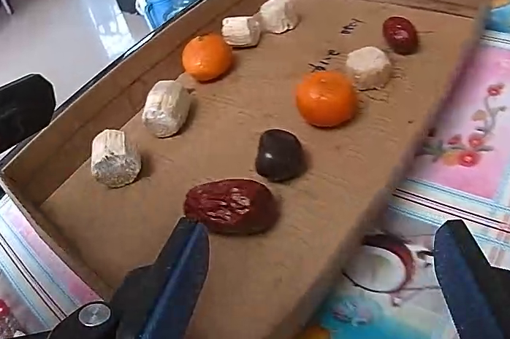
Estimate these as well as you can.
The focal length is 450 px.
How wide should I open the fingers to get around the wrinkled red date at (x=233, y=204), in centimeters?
2.8
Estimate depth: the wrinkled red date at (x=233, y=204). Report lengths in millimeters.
199
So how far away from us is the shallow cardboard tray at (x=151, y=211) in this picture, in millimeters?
232
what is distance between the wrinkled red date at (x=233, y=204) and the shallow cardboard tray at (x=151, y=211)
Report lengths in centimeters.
6.4
